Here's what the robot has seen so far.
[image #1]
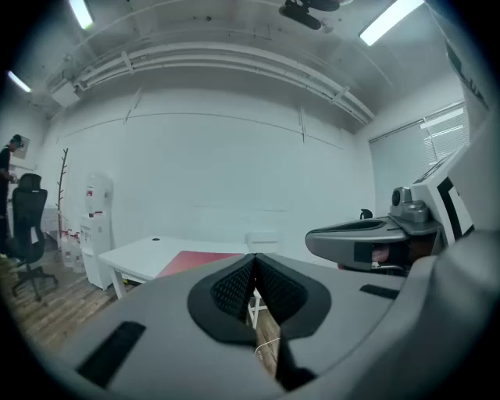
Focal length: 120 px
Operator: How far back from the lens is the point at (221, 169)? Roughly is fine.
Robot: 121 cm
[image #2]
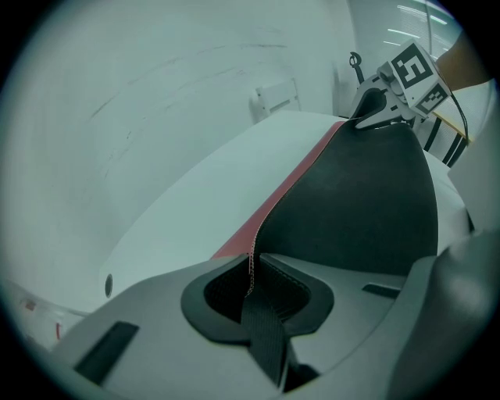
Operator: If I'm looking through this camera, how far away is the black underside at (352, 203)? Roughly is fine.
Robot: 12 cm
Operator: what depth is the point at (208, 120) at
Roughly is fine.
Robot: 40 cm
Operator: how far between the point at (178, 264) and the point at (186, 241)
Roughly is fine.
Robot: 4 cm
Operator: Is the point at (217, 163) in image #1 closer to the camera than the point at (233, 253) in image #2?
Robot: No
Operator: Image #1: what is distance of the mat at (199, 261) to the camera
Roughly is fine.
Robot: 60 cm
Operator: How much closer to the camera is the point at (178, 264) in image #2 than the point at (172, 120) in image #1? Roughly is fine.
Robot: 95 cm
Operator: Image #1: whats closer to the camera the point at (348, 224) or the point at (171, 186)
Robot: The point at (348, 224)
